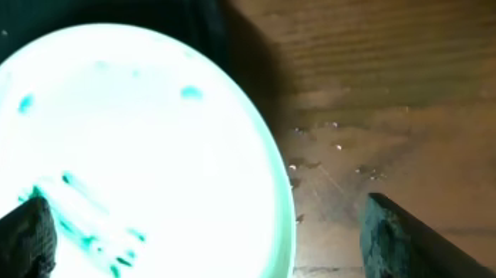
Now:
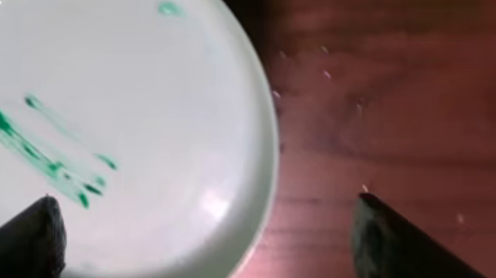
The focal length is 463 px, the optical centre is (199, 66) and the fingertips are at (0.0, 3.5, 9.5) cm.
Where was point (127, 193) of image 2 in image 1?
[156, 265]
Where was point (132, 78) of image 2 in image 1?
[159, 156]
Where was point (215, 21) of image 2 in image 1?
[232, 102]
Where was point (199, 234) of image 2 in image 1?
out of view
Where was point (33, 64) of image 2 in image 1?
[69, 144]
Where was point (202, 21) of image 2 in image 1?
[221, 103]
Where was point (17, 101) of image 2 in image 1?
[55, 178]
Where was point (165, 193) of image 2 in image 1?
[192, 264]
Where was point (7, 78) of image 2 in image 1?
[45, 156]
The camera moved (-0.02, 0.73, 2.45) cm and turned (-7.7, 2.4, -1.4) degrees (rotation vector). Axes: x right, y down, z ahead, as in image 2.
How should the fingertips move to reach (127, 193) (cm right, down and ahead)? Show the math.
In image 1: (156, 265)
Lens distortion: small
Corrected for the turn = (156, 265) rotated by (7.7, -2.4, 1.4) degrees = (135, 194)
Parallax in x = 135 - 127 = 8 px, too small to triangulate
Depth ~ 22.1 cm
Right of the camera = (x - centre x) * depth / focal length = (127 - 199) * 22.1 / 463 = -3.4 cm
Down from the camera = (y - centre y) * depth / focal length = (193 - 66) * 22.1 / 463 = 6.1 cm
From the fingertips = (right, down, depth) - fingertips = (-3.4, 6.1, 22.1) - (0.0, 3.5, 9.5) = (-3.4, 2.6, 12.6) cm
Would closing now pinch that exact spot? no
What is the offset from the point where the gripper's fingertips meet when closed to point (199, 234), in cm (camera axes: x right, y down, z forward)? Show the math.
In image 1: out of view, so can't triangulate
Depth ~ 21.6 cm
Right of the camera = (x - centre x) * depth / focal length = (199 - 199) * 21.6 / 463 = 0.0 cm
Down from the camera = (y - centre y) * depth / focal length = (234 - 66) * 21.6 / 463 = 7.8 cm
From the fingertips = (right, down, depth) - fingertips = (0.0, 7.8, 21.6) - (0.0, 3.5, 9.5) = (0.0, 4.3, 12.1) cm
Would closing now pinch that exact spot? no
